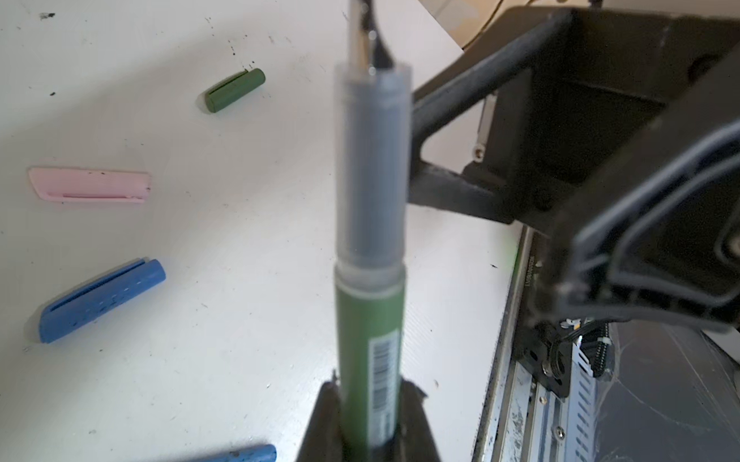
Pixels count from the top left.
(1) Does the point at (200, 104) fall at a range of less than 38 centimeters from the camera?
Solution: yep
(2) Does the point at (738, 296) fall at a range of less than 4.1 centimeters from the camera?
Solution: nope
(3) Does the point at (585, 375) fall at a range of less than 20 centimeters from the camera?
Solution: nope
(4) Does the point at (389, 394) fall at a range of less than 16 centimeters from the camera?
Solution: yep
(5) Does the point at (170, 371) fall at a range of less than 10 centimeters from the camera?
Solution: nope
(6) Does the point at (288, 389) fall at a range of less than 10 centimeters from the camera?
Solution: nope
